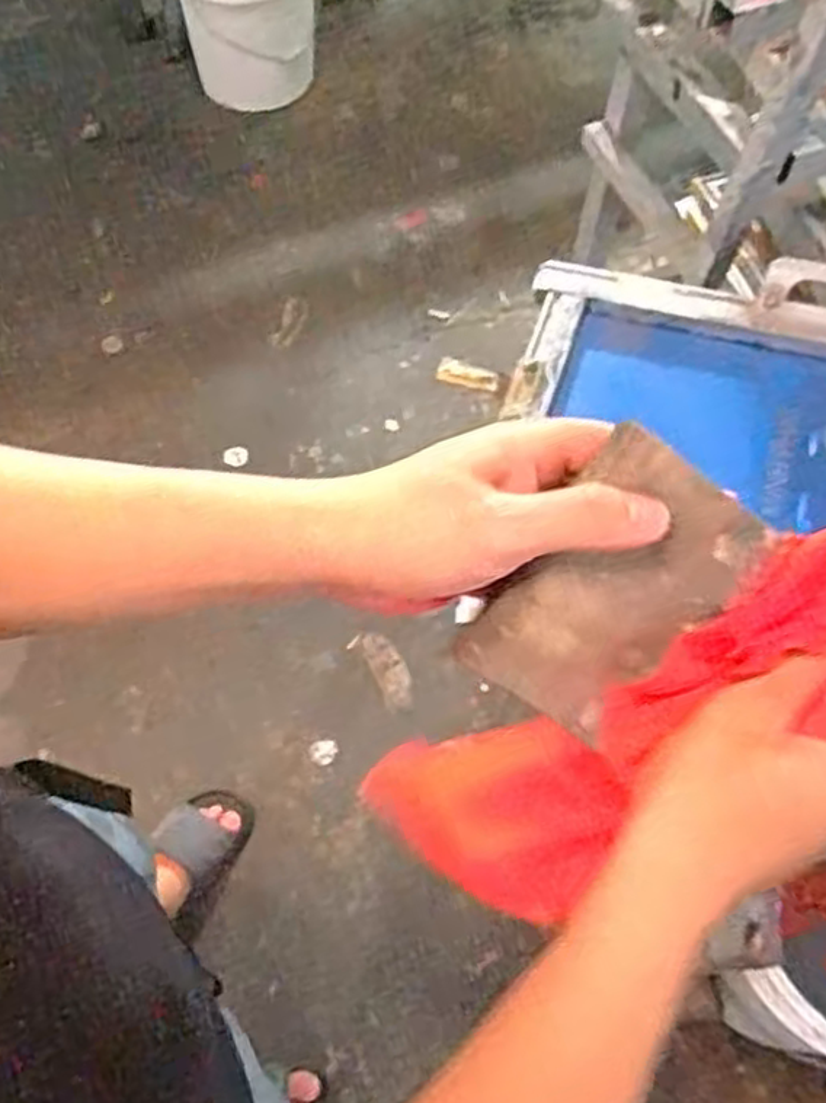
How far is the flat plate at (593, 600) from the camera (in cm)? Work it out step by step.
Edges: (702, 474), (523, 701)
Real size ≈ 11.4 cm
Size in the image = √((702 − 523)² + (701 − 474)²) = 289 px
Focal length ≈ 940 px
Distance from the camera = focal length × real size / size in the image = 940 × 11.4 / 289 = 37.1 cm
